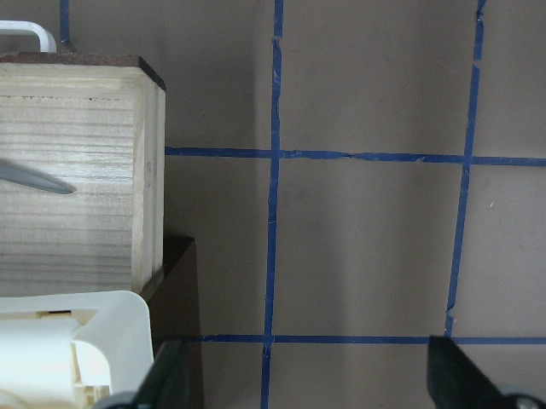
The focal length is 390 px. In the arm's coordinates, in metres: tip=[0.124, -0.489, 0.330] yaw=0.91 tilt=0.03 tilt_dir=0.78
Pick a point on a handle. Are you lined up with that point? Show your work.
Handle: at (10, 27)
Going straight down, the gripper lands at: (278, 225)
Gap right in the picture ≈ -0.221 m
Gap up in the picture ≈ 0.191 m
Picture right, in the arm's axes = (cos(yaw), sin(yaw)) = (cos(0.91), sin(0.91)) = (0.614, 0.790)
Picture up, in the arm's axes = (-sin(yaw), cos(yaw)) = (-0.790, 0.614)
Move = gap right × picture right + gap up × picture up = -0.221 × (0.614, 0.790) + 0.191 × (-0.790, 0.614) = (-0.287, -0.057) m
New position = tip + move = (0.124, -0.489) + (-0.287, -0.057) = (-0.163, -0.546) m
Length of the move = √((-0.287)² + (-0.057)²) = 0.293 m
Lined up (within 0.02 m)? 0.293 ≥ 0.02, so no
